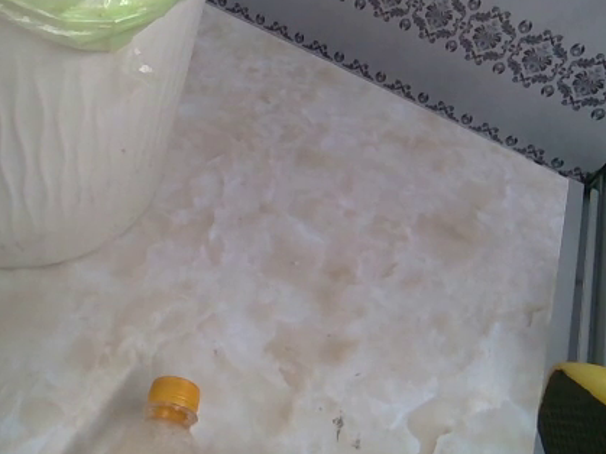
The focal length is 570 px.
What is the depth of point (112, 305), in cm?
39.8
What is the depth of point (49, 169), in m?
0.33
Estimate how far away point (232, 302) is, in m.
0.42
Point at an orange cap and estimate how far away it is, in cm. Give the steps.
Position in the image: (168, 391)
Opposite edges: (152, 386), (198, 397)
Apparent span = √((198 - 152)² + (397 - 386)²) = 47 px
Actual span ≈ 2.8 cm
Depth = focal length · actual span / apparent span = 570 · 2.8 / 47 = 34.0 cm
